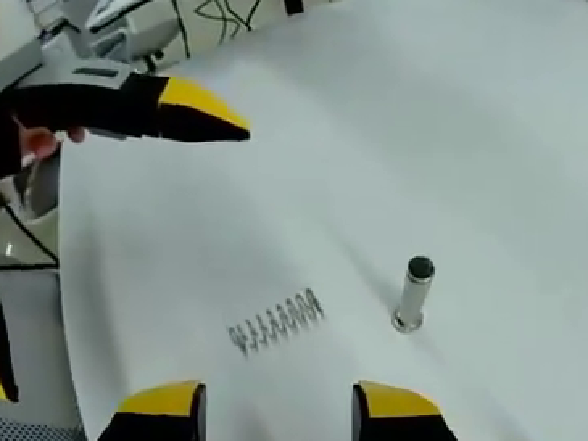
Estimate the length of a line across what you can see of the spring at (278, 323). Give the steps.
Physical span ≈ 5.4 cm
Edges: (235, 345), (320, 302)
Span in the image = sqrt((320 - 235)^2 + (345 - 302)^2) = 95 px
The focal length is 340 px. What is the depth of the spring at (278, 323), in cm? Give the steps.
Distance from the camera = focal length * physical span / span in the image = 340 * 5.4 / 95 = 19.3 cm
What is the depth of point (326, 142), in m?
0.265
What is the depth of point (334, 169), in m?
0.245
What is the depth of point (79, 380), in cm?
19.3
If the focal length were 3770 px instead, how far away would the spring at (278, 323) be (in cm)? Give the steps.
Distance from the camera = focal length * physical span / span in the image = 3770 * 5.4 / 95 = 214.3 cm
